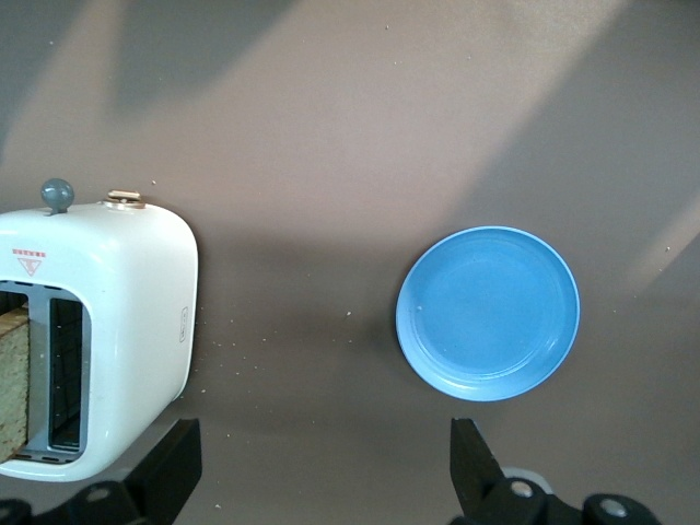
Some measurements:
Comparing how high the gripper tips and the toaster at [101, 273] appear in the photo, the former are lower.
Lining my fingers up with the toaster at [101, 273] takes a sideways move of 17.8 cm left.
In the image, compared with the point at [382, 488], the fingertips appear higher.
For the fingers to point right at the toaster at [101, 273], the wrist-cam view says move up.
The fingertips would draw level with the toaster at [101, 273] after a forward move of 15.3 cm.
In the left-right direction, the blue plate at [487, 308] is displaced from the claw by 16.1 cm right.
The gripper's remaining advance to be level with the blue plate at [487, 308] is 31.5 cm.
